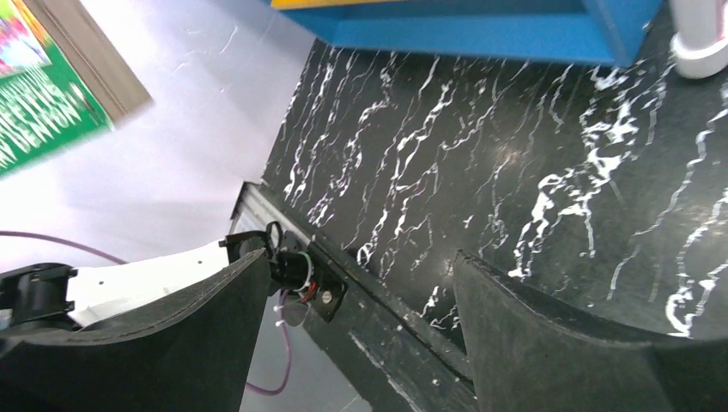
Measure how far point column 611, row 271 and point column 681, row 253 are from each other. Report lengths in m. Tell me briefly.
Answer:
Straight line: 0.051 meters.
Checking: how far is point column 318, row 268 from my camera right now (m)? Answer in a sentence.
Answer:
The camera is 0.608 meters from point column 318, row 268.
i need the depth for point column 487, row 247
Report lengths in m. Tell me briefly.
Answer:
Looks like 0.416 meters.
